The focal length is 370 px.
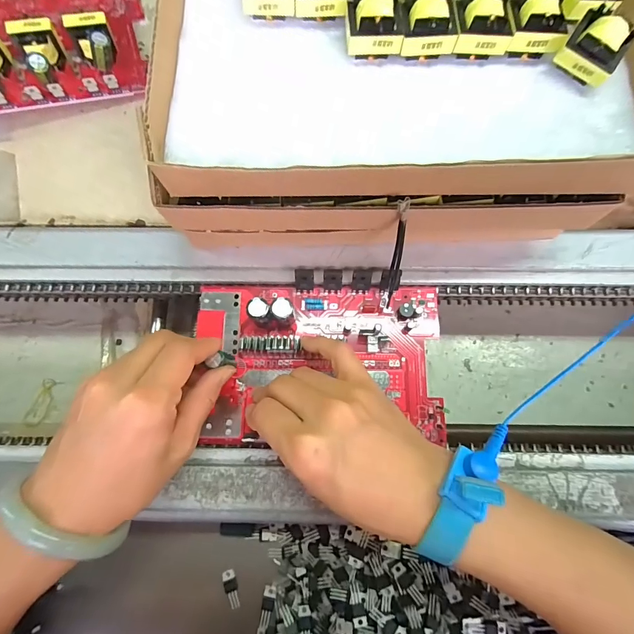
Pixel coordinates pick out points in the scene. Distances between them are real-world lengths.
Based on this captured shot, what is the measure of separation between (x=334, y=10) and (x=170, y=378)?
0.263 meters

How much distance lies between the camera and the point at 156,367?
0.210 m

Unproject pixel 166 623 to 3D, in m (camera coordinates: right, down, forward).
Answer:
(-0.135, 0.276, 0.327)

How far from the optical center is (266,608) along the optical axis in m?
0.294

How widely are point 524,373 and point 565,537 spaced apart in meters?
0.219

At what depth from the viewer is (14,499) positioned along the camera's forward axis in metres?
0.195

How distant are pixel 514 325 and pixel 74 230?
45.3cm

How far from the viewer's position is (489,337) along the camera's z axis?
41.1 cm

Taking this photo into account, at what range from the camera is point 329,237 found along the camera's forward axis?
0.319 metres

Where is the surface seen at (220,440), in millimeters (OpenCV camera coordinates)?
(-76, 97, 289)

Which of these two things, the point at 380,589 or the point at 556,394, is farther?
the point at 556,394

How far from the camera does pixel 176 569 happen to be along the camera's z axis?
34.7 centimetres

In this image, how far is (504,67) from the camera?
0.848 ft

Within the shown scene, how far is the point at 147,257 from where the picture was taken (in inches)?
12.28

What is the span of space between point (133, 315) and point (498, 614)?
42.8 centimetres

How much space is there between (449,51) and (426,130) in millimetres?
54

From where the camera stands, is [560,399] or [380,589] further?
[560,399]

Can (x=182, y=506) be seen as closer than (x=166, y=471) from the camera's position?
No

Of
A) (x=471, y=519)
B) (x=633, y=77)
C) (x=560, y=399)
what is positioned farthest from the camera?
(x=560, y=399)

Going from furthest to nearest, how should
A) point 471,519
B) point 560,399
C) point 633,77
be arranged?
point 560,399 → point 633,77 → point 471,519

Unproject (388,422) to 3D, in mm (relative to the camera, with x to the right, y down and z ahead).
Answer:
(42, 63, 218)

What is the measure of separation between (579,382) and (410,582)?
0.277m

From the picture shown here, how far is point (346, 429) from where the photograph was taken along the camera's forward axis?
20.0 centimetres
